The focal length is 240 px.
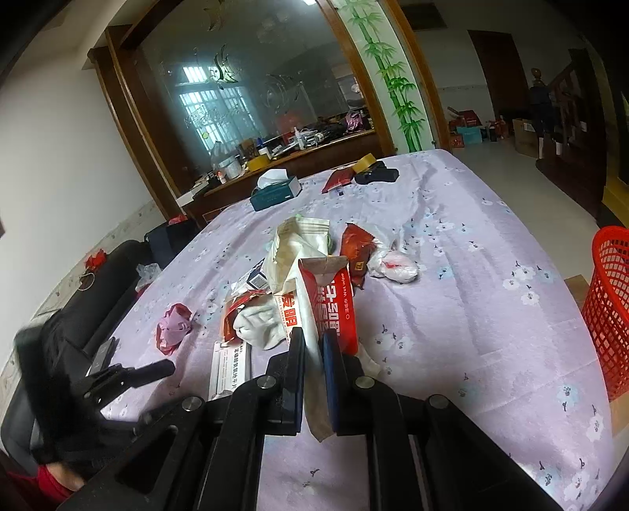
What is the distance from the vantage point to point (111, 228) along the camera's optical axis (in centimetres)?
124.9

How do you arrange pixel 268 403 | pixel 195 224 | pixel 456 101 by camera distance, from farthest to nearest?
pixel 456 101, pixel 195 224, pixel 268 403

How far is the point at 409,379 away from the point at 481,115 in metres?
4.69

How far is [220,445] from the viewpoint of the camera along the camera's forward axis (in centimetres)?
4.9

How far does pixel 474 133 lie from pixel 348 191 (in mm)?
3836

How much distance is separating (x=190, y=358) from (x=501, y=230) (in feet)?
1.52

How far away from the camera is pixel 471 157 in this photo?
239.9 cm

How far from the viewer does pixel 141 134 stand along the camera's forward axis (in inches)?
44.86

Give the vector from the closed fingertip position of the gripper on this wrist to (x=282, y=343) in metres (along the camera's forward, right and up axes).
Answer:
(0.129, -0.032, -0.043)

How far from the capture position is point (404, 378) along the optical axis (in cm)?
17.3

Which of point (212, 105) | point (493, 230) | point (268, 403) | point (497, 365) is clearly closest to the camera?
point (268, 403)

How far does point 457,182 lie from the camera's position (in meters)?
0.40

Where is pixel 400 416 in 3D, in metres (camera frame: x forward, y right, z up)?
(0.059, 0.027, -0.043)

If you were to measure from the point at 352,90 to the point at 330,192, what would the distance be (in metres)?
0.64

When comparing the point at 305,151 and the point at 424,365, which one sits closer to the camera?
the point at 424,365

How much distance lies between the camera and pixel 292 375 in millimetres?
84

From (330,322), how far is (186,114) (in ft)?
5.24

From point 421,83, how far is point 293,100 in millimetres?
591

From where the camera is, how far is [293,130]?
926mm

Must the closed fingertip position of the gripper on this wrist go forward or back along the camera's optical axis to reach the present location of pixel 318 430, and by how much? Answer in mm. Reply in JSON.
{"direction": "back", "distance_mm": 25}

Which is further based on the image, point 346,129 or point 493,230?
point 346,129

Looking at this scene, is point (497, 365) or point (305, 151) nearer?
point (497, 365)

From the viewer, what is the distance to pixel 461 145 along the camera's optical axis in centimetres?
284.5

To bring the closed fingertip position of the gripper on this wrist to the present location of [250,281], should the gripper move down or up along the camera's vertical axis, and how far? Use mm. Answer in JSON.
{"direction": "up", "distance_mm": 24}

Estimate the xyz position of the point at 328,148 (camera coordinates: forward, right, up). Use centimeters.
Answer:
(90.1, 7.4, 50.6)

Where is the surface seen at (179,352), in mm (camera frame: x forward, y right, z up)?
(316, -198, -123)

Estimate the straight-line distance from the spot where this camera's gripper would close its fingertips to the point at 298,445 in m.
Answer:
0.11
